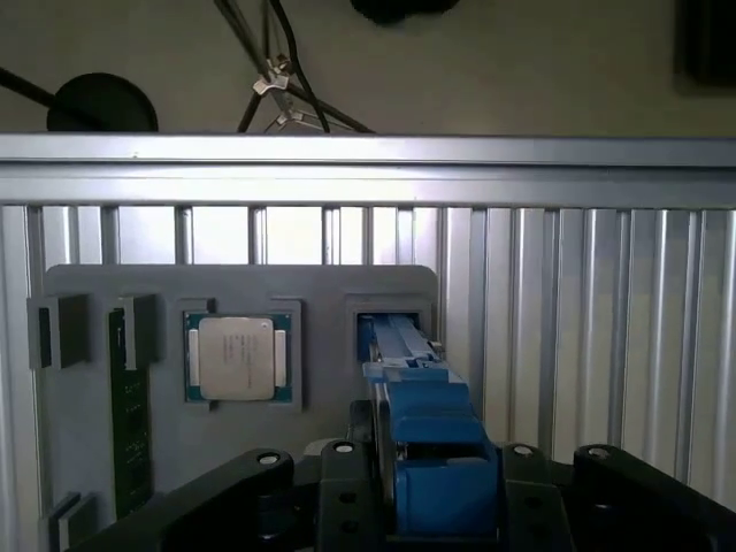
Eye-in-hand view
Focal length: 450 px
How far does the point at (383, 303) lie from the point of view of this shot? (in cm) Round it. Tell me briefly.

The point at (383, 303) sits 22 cm from the camera.

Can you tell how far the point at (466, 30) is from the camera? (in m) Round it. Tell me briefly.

Relative to the camera, the point at (466, 30) sits at a depth of 1.03 m.

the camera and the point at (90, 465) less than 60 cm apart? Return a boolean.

true

